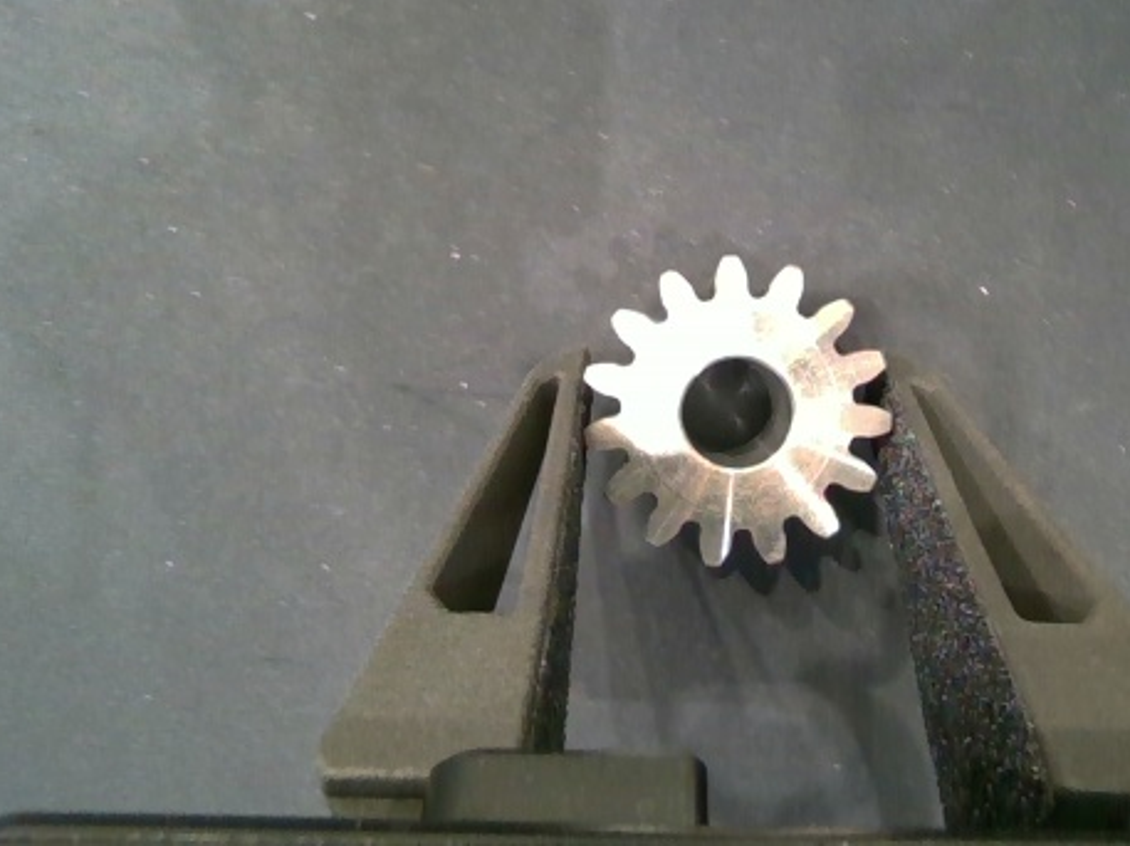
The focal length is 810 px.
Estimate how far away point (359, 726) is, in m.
0.067
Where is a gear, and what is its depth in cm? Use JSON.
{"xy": [740, 421], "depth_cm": 12.7}
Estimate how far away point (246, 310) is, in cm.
13.6
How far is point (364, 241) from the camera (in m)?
0.136
